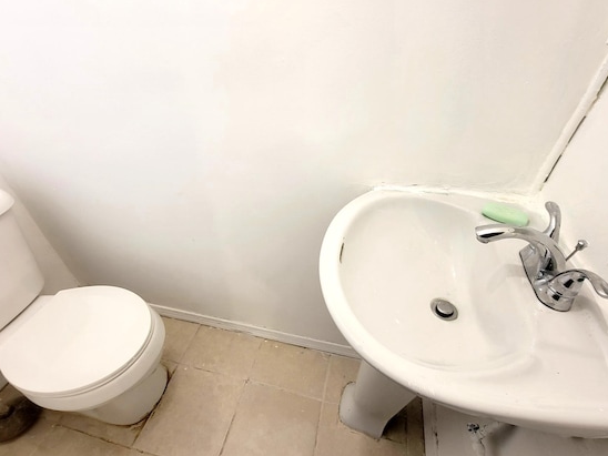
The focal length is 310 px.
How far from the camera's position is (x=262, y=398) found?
46.9 inches

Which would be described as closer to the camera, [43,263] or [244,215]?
[244,215]

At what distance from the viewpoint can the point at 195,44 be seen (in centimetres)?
69

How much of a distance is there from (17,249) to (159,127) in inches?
24.9

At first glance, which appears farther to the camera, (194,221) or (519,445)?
(194,221)

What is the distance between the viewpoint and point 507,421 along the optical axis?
405mm

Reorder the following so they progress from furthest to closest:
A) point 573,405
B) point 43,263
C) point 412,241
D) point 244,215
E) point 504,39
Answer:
point 43,263 > point 244,215 > point 412,241 > point 504,39 > point 573,405

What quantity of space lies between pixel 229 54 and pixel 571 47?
2.20 feet

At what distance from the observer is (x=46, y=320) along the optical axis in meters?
0.98

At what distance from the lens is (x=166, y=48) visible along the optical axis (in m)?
0.71

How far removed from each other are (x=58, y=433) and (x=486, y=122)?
1.67 meters

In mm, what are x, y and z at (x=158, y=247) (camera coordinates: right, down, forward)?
(-565, 76, 1177)

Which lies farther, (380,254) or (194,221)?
(194,221)

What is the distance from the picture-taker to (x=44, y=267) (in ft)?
4.28

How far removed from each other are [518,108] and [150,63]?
84cm

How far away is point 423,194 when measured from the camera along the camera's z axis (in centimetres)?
77

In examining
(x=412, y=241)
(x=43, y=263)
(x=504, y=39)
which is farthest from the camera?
(x=43, y=263)

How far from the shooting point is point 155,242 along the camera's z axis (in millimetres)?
1158

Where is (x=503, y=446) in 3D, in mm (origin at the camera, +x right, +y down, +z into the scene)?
(450, 495, 699)

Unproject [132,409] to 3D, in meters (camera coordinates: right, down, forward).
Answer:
(-0.59, 0.63, 1.05)

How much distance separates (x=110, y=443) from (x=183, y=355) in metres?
0.36

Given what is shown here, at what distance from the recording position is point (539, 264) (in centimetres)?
55

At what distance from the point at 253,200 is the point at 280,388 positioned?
30.8 inches
